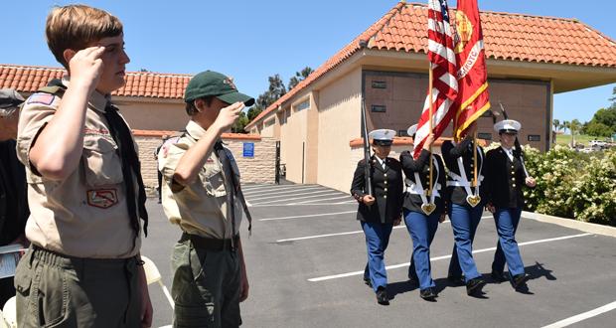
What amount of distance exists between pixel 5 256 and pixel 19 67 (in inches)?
844

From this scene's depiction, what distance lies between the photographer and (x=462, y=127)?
6.02 m

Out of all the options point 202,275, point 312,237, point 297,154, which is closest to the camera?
point 202,275

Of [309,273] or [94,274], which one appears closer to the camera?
[94,274]

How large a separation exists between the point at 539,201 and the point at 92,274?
1098 cm

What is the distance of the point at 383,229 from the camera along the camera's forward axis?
5.59m

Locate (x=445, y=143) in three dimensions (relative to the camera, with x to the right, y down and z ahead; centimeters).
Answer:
(169, -25, 610)

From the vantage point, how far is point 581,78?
1633 centimetres

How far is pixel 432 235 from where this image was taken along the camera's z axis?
5.81m

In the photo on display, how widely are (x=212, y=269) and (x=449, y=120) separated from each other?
4.24 metres

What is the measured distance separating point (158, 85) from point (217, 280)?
759 inches

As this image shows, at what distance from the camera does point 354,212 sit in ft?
40.1

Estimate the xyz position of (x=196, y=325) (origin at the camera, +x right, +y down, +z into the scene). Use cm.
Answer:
(-56, 80, 248)

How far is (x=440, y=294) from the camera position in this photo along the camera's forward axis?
557cm

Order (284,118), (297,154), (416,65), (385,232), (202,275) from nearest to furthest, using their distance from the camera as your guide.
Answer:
(202,275)
(385,232)
(416,65)
(297,154)
(284,118)

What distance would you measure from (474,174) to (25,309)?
16.8 ft

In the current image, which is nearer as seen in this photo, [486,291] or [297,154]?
[486,291]

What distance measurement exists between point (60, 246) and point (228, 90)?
48.9 inches

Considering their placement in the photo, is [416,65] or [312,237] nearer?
[312,237]

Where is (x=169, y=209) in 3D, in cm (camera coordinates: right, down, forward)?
(-74, 24, 265)

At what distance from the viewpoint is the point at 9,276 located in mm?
2658

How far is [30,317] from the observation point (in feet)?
5.79

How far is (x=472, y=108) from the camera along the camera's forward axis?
6039mm
